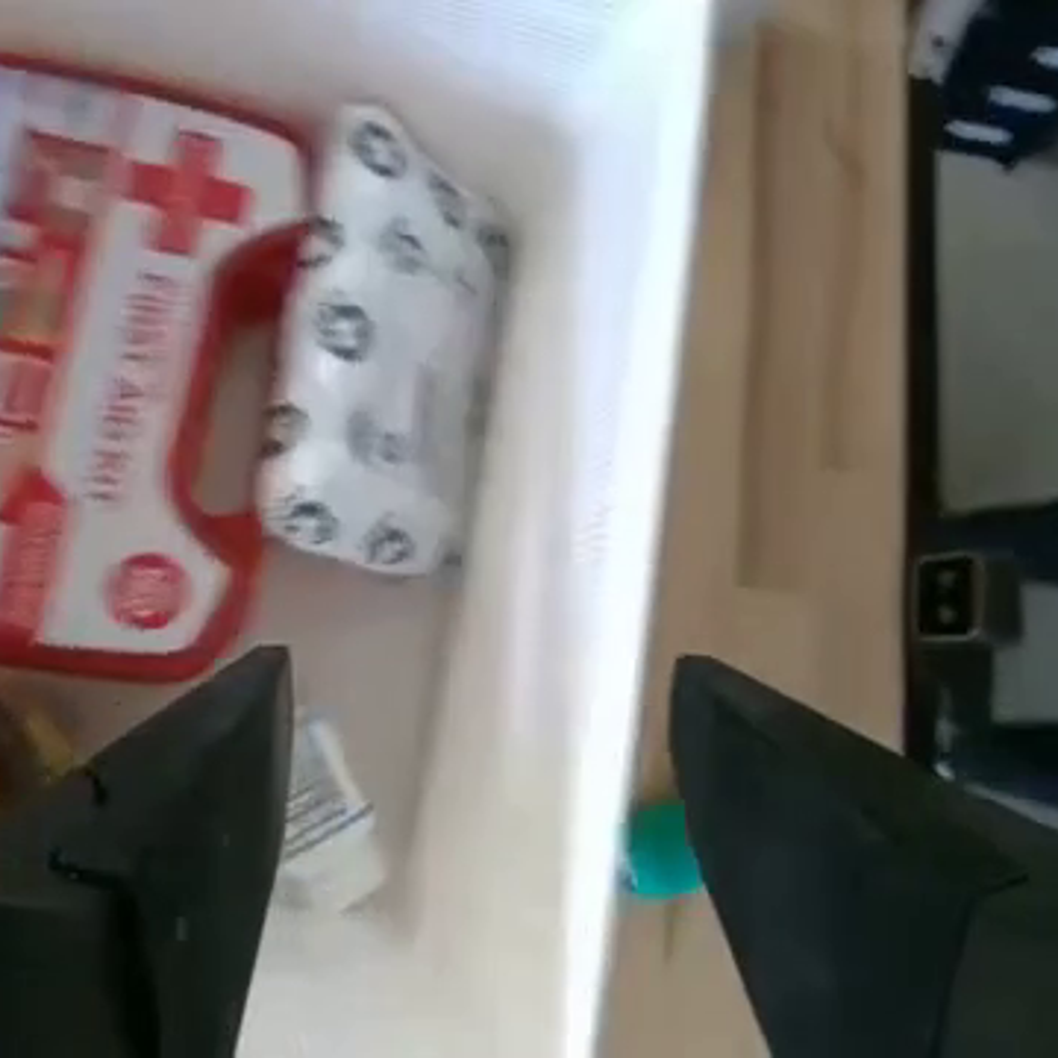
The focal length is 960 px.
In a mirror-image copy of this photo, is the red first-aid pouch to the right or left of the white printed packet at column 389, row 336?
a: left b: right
b: right
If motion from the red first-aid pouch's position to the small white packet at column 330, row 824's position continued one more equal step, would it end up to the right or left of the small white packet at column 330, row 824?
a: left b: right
b: right
